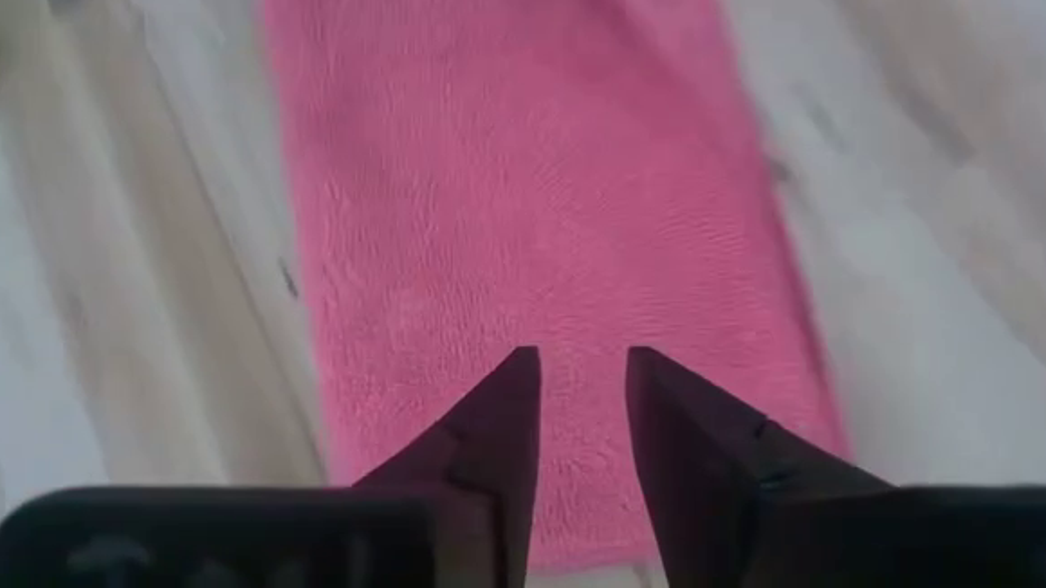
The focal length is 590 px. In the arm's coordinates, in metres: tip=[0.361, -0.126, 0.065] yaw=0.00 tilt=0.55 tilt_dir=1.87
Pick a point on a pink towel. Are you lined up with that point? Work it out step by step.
Pink towel: at (531, 175)
Spot straight below the gripper: (603, 366)
Offset right in the image: about -0.023 m
Offset up in the image: about 0.063 m
Image right, in the arm's axes = (cos(yaw), sin(yaw)) = (cos(0.00), sin(0.00)) = (1.000, 0.000)
Image up, in the arm's axes = (-sin(yaw), cos(yaw)) = (0.000, 1.000)
Move = offset right * image right + offset up * image up = -0.023 * (1.000, 0.000) + 0.063 * (0.000, 1.000) = (-0.023, 0.063) m
Goal = tip + move = (0.361, -0.126) + (-0.023, 0.063) = (0.338, -0.063) m
Length of the move = sqrt((-0.023)^2 + 0.063^2) = 0.067 m
Lined up (within 0.02 m)? 0.067 >= 0.02, so no
